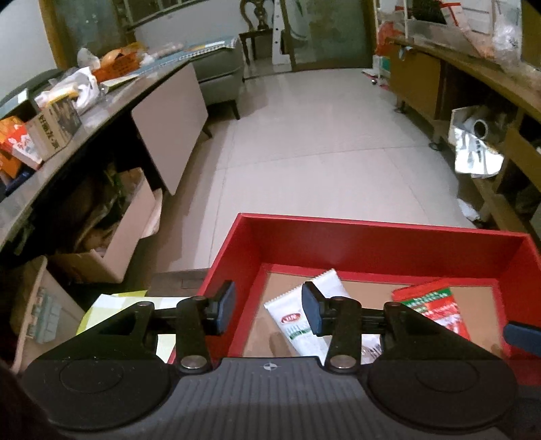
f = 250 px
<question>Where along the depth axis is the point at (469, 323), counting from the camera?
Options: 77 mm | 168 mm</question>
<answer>168 mm</answer>
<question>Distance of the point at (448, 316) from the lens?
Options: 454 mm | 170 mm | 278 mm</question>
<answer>170 mm</answer>
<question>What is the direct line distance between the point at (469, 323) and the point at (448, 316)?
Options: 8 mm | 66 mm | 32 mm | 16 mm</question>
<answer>32 mm</answer>
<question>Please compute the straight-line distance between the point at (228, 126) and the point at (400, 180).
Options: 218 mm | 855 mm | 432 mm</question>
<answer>855 mm</answer>
